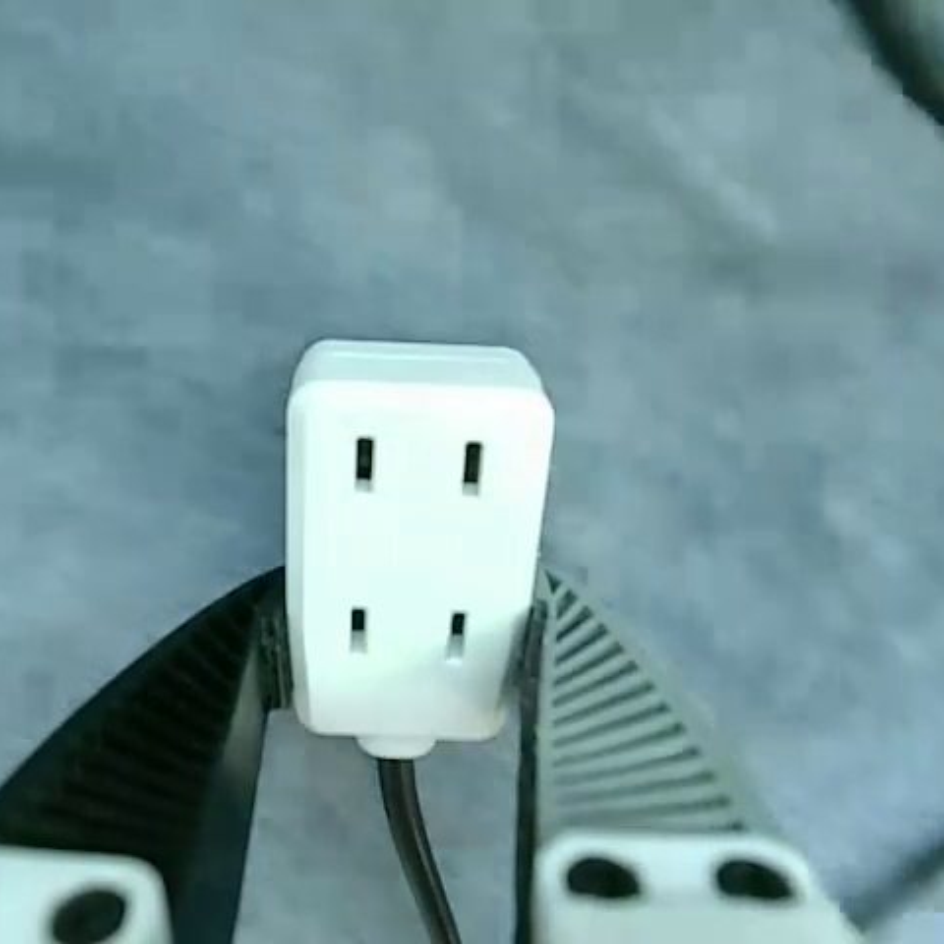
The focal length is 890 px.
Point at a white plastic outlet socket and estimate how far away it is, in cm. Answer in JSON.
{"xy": [417, 461], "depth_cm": 10.6}
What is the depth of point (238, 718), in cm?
10.0
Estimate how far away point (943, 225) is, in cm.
11.5
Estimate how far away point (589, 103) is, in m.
0.11
